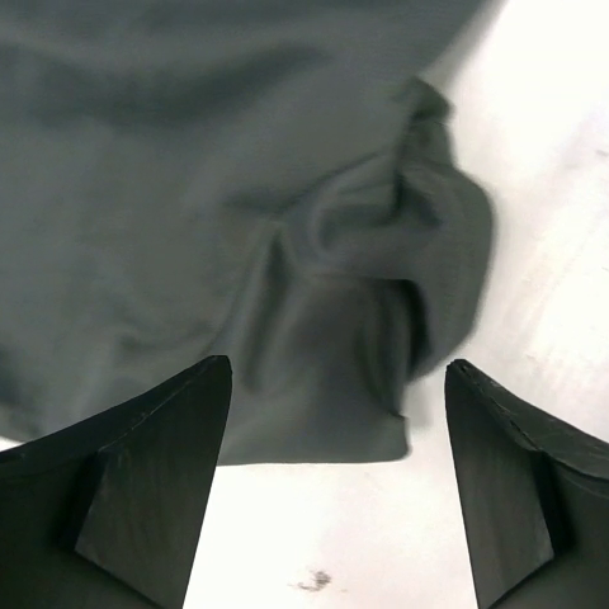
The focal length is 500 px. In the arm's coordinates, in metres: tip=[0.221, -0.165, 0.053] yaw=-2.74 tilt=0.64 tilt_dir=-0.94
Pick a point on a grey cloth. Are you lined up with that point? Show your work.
Grey cloth: at (196, 178)
Spot straight below the gripper: (350, 340)
Gap right in the picture ≈ -0.058 m
Gap up in the picture ≈ 0.055 m
Picture right, in the arm's axes = (cos(yaw), sin(yaw)) = (cos(-2.74), sin(-2.74)) = (-0.920, -0.391)
Picture up, in the arm's axes = (-sin(yaw), cos(yaw)) = (0.391, -0.920)
Move = gap right · picture right + gap up · picture up = -0.058 · (-0.920, -0.391) + 0.055 · (0.391, -0.920) = (0.075, -0.028) m
Goal = tip + move = (0.221, -0.165) + (0.075, -0.028) = (0.296, -0.193) m
Length of the move = √(0.075² + (-0.028)²) = 0.080 m
Lined up (within 0.02 m)? 0.080 ≥ 0.02, so no
